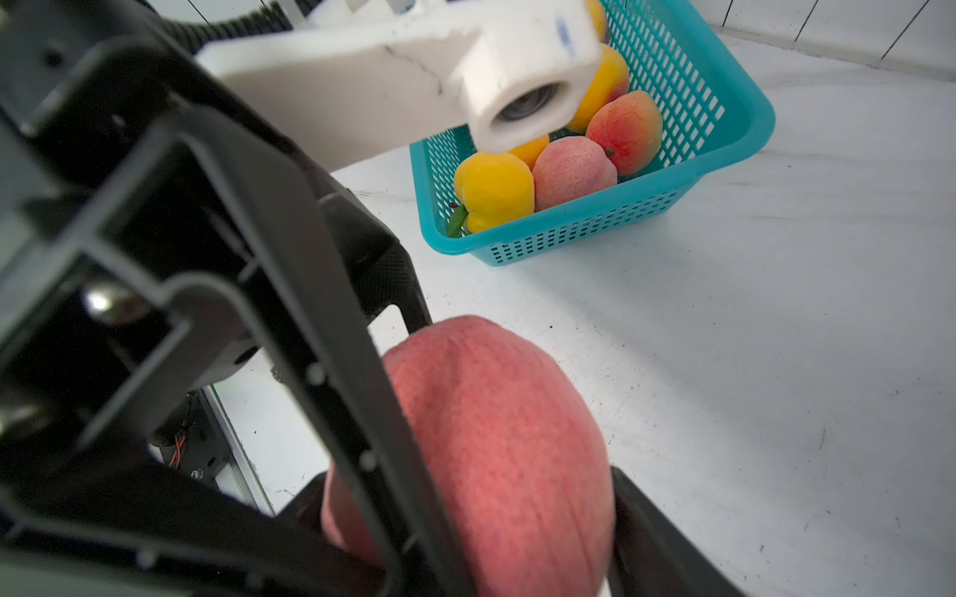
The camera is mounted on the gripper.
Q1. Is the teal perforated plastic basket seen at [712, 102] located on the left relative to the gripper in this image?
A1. Nope.

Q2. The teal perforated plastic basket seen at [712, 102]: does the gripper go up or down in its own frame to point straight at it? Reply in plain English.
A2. In gripper coordinates, the vertical direction toward the teal perforated plastic basket seen at [712, 102] is up.

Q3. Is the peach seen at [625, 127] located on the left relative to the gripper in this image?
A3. Nope.

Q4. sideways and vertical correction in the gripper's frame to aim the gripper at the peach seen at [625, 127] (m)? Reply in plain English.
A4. The sideways and vertical offset from the gripper's axis to the peach seen at [625, 127] is 0.14 m to the right and 0.08 m up.

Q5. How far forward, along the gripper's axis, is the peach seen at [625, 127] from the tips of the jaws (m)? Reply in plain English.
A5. The forward distance from the fingertips along the approach axis to the peach seen at [625, 127] is 0.27 m.

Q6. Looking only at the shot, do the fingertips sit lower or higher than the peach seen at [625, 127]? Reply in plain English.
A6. In the shot, the fingertips appear lower than the peach seen at [625, 127].

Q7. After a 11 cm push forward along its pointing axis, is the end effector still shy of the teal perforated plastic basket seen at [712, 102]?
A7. Yep.

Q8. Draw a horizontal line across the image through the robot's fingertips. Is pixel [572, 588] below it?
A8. Yep.

